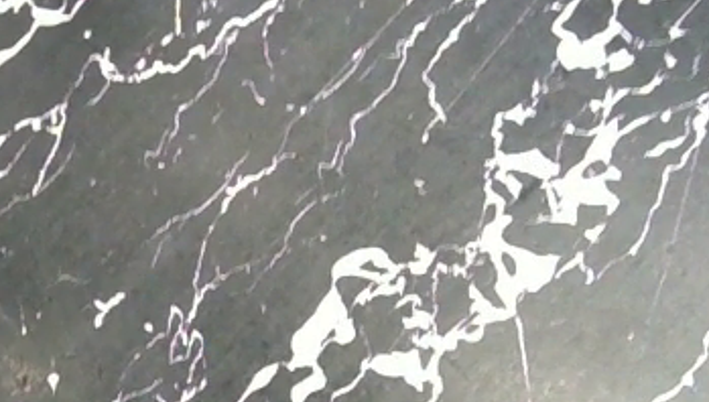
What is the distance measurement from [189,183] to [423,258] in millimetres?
95

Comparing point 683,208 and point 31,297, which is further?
point 31,297

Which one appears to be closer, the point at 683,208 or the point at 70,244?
the point at 683,208

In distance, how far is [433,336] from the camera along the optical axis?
1.005ft

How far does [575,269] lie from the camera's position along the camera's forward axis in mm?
309

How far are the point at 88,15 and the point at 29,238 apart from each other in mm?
103

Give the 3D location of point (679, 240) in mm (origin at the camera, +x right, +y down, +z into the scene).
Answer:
(102, 14, 308)

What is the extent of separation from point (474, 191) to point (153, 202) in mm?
121

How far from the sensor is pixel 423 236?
1.051 feet

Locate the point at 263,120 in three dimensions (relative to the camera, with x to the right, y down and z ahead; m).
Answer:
(-0.036, -0.031, 0.348)

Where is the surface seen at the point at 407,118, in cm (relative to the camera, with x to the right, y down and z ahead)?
(1.8, -2.9, 33.9)

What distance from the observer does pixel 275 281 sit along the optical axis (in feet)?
1.057

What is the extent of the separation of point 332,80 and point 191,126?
0.188 ft

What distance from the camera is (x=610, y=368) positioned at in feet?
0.965

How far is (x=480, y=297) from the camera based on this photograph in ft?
1.014

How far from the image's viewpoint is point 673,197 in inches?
12.34

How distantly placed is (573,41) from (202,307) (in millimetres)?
163

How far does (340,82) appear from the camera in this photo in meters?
0.349

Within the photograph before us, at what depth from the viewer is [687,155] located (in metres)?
0.318
